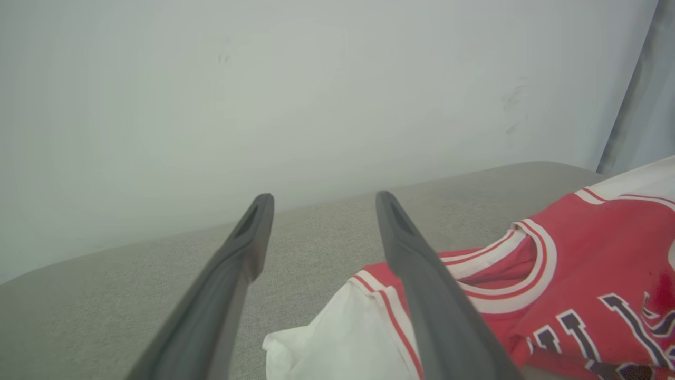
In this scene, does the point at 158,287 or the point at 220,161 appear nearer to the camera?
the point at 158,287

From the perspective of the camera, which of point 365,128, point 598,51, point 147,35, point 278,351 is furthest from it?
point 598,51

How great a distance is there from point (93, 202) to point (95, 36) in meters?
0.312

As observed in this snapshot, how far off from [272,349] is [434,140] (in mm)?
615

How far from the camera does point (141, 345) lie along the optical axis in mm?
228

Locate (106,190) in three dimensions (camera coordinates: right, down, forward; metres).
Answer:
(-0.457, 0.017, 0.499)

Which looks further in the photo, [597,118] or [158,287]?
[597,118]

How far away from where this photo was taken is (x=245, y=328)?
9.40 inches

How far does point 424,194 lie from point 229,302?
1.419ft

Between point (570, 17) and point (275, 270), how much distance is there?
38.40 inches

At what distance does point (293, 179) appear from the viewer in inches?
23.75

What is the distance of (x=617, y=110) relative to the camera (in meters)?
0.868

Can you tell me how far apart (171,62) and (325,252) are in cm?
43.3

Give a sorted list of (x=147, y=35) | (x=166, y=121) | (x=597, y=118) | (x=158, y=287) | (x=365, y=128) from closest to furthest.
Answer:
(x=158, y=287)
(x=147, y=35)
(x=166, y=121)
(x=365, y=128)
(x=597, y=118)

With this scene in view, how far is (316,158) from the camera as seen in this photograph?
0.600 meters

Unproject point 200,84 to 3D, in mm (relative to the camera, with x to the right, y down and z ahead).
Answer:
(-254, -183, 479)

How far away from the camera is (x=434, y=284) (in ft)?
0.211

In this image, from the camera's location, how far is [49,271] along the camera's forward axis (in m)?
0.348

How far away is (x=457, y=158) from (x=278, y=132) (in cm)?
50.0

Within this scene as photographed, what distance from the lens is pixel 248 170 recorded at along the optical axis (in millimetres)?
565

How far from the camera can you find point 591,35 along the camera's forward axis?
0.705 meters

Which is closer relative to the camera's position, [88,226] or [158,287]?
[158,287]

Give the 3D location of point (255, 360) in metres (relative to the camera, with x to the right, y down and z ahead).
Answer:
(-0.067, 0.150, 0.212)
